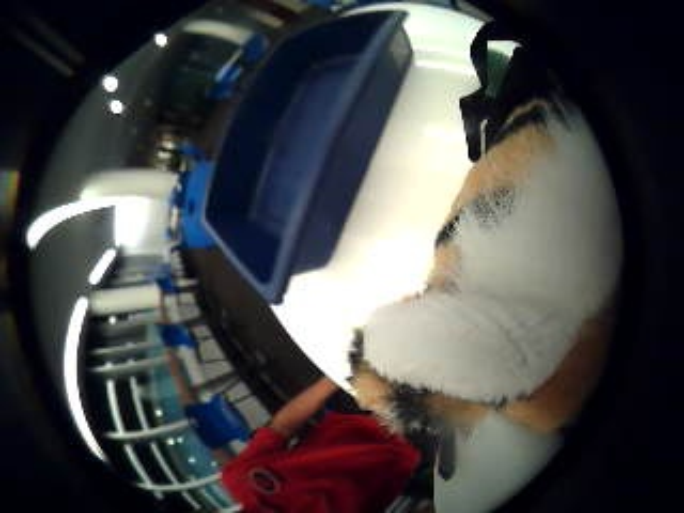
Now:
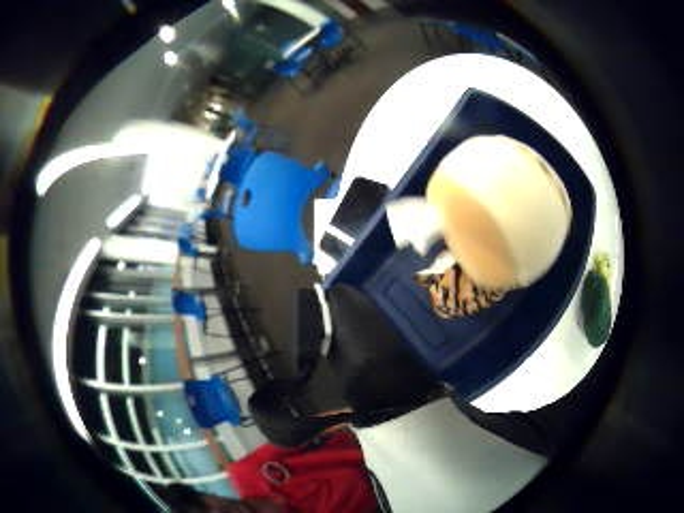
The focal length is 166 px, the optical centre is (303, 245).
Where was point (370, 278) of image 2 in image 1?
[254, 205]
